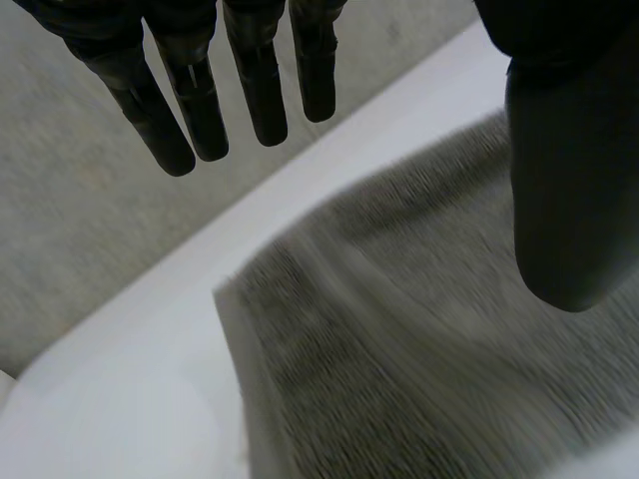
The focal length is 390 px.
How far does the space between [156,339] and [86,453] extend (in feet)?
0.363

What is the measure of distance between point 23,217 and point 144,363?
304 millimetres

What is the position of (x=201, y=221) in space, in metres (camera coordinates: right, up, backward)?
(-0.183, 0.033, -0.601)

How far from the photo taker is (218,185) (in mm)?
600

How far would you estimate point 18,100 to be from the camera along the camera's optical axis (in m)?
0.472

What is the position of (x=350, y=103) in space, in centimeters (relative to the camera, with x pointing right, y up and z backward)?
(5.1, 23.6, -66.0)

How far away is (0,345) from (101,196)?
0.243 meters

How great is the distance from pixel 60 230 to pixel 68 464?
33.5 centimetres

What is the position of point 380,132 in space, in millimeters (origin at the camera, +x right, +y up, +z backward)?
(79, 145, -513)

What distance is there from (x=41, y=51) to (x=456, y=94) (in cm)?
50.5

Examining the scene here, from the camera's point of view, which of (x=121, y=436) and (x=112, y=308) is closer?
(x=121, y=436)

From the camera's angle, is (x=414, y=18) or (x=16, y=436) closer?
(x=16, y=436)

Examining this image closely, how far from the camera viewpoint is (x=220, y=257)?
0.465 metres

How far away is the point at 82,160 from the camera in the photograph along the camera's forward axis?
51.6 cm

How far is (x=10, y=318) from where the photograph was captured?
525 millimetres

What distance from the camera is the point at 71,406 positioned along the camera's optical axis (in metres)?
0.371

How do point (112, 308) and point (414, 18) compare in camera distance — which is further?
point (414, 18)

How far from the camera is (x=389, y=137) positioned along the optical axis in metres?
0.480

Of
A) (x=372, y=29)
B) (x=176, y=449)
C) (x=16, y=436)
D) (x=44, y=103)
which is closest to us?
(x=176, y=449)

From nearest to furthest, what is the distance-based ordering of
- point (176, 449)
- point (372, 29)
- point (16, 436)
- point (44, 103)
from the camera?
1. point (176, 449)
2. point (16, 436)
3. point (44, 103)
4. point (372, 29)

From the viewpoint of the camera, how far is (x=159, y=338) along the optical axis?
381 millimetres

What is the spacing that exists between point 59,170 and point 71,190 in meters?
0.028

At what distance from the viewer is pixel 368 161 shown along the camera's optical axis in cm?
45.5
